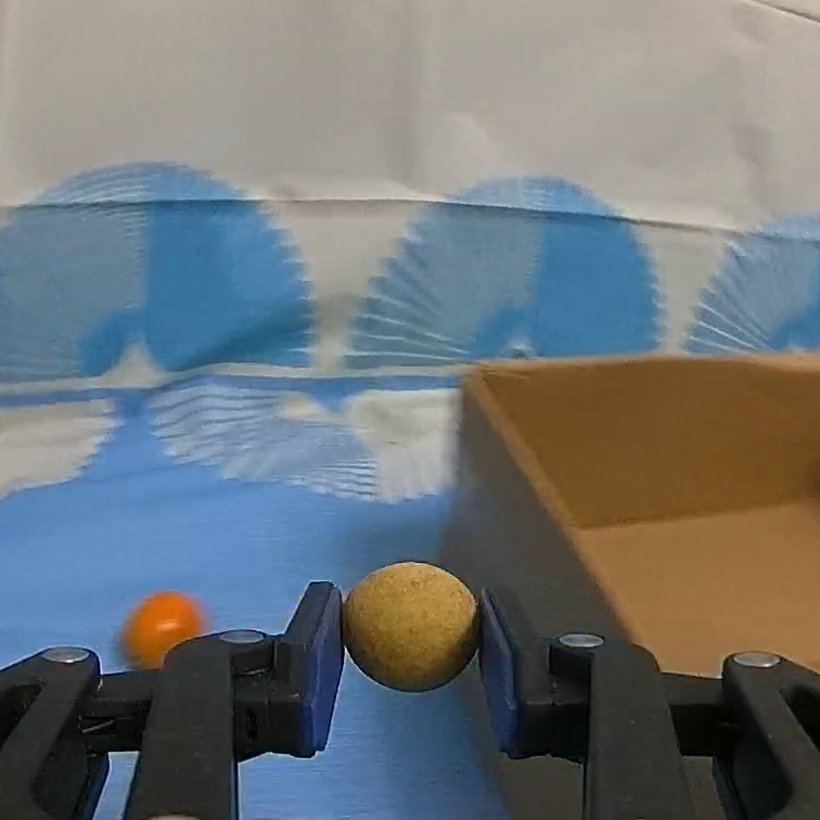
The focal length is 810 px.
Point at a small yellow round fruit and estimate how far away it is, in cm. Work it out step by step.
Pixel: (410, 630)
Edge pixels: (410, 563), (410, 691)
Apparent span = 691 − 563 = 128 px
True span ≈ 2.4 cm
Distance = focal length × true span ÷ apparent span = 810 × 2.4 ÷ 128 = 15.2 cm
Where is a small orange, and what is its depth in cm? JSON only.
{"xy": [168, 615], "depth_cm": 36.7}
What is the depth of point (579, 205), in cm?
63.8
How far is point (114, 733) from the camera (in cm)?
9.0
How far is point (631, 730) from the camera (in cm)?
8.0
